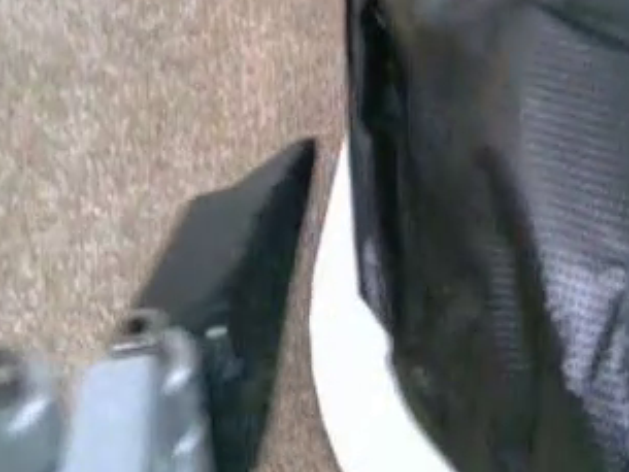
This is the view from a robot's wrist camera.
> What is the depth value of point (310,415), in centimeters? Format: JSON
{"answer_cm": 35.5}
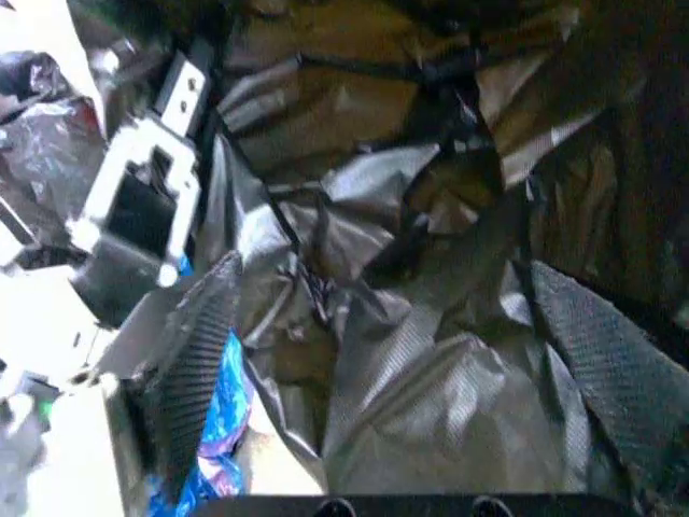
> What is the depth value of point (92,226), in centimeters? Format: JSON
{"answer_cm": 13.7}
